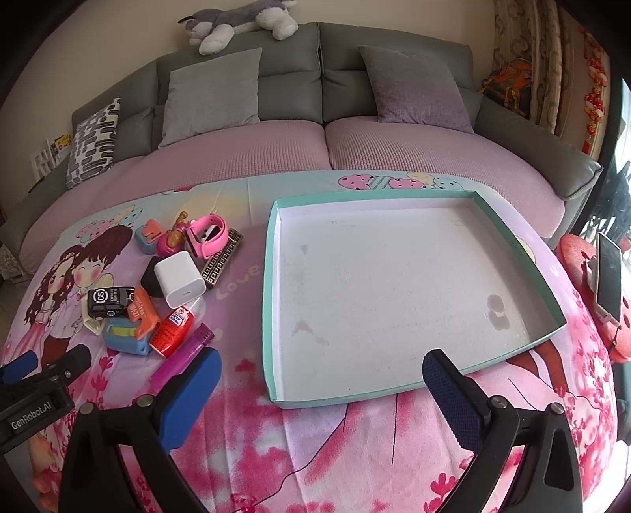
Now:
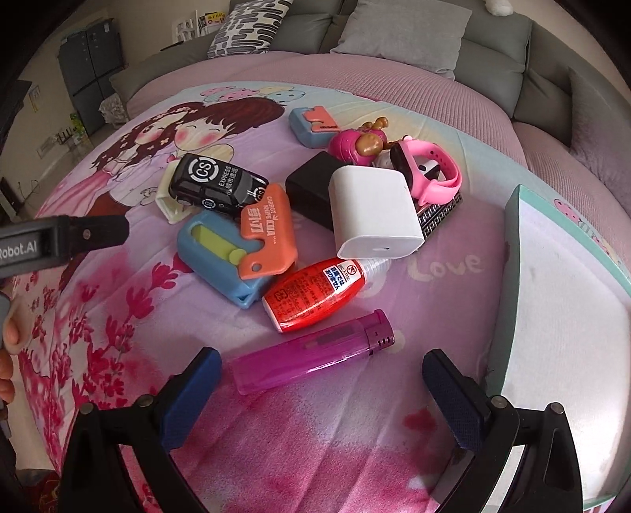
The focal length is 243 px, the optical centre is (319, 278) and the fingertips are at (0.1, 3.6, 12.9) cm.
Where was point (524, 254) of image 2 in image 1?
[290, 243]
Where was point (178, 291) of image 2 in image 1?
[115, 365]
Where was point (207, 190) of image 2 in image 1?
[107, 306]
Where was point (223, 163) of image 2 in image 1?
[108, 289]
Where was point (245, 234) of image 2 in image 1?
[132, 319]
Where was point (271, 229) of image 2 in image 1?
[142, 311]
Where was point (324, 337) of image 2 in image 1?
[181, 349]
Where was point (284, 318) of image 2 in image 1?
[162, 350]
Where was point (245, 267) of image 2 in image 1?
[137, 334]
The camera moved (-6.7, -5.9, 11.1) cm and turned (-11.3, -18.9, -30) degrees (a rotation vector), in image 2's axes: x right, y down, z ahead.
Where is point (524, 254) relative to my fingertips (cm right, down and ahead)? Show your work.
In image 1: (290, 243)
Lens distortion: too large to triangulate
Depth ~ 11.5 cm
Right of the camera ~ 13.2 cm
Down from the camera ~ -1.6 cm
From the fingertips = (right, down, depth) - fingertips = (13.2, -1.6, 11.5) - (0.1, 3.6, 12.9) = (13.1, -5.2, -1.4) cm
Would closing now pinch that exact spot? no
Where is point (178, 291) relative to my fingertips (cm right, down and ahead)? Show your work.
In image 1: (115, 365)
Lens distortion: too large to triangulate
Depth ~ 13.2 cm
Right of the camera ~ -8.8 cm
Down from the camera ~ 0.8 cm
From the fingertips = (right, down, depth) - fingertips = (-8.8, 0.8, 13.2) - (0.1, 3.6, 12.9) = (-8.9, -2.8, 0.3) cm
Would closing now pinch that exact spot? no
